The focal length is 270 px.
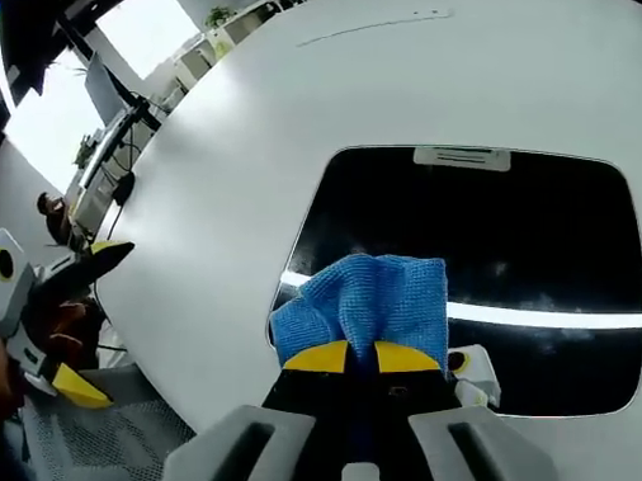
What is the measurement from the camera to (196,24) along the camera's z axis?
3.420 metres

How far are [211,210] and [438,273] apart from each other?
23.5cm

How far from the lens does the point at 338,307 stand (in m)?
0.121

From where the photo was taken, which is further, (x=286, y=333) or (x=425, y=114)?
(x=425, y=114)

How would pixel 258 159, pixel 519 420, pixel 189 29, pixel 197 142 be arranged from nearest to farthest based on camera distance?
pixel 519 420 → pixel 258 159 → pixel 197 142 → pixel 189 29

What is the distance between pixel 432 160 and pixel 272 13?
15.264 ft

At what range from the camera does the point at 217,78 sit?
584mm

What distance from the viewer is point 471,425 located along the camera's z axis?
4.9 centimetres

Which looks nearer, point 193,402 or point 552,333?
point 552,333

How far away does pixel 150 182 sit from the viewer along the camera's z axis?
0.425 m

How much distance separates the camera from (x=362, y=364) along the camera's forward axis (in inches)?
4.02

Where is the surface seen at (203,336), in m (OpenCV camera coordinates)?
(-0.098, 0.080, 0.196)

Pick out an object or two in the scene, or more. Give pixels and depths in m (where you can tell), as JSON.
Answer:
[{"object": "blue cloth", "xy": [366, 302], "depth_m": 0.113}, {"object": "mirror", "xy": [522, 245]}]

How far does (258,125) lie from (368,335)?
0.293 m

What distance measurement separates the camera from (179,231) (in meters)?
0.282

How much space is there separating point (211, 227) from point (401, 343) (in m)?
0.214

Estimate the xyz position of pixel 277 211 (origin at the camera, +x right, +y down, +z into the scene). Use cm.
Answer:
(-3.6, -2.4, 21.7)

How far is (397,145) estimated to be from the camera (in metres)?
0.188
